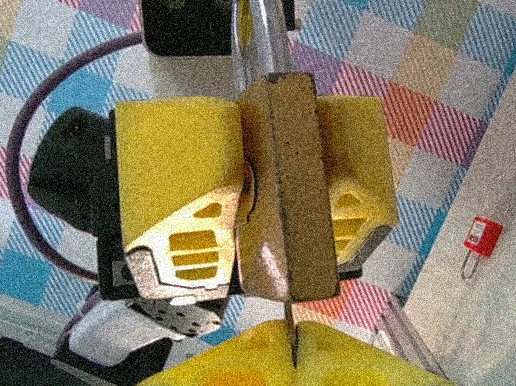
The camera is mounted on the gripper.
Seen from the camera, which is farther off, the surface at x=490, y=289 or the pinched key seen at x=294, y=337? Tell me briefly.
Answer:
Probably the surface at x=490, y=289.
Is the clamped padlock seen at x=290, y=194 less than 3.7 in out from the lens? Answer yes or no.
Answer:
yes
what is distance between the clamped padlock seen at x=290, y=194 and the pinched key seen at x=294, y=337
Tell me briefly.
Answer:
They're about 1.2 in apart.
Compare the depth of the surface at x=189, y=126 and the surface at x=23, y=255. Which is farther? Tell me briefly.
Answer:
The surface at x=23, y=255 is farther.
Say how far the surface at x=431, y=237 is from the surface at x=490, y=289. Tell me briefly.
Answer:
Somewhere around 9.8 in.
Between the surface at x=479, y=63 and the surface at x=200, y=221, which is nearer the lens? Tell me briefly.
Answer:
The surface at x=200, y=221 is the nearer one.
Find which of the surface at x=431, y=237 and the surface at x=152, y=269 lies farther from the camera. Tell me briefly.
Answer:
I'd go with the surface at x=431, y=237.
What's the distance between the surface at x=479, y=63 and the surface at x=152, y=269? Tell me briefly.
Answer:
They're about 29.6 in apart.
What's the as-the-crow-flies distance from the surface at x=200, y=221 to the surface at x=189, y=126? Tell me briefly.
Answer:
That's roughly 0.7 in.
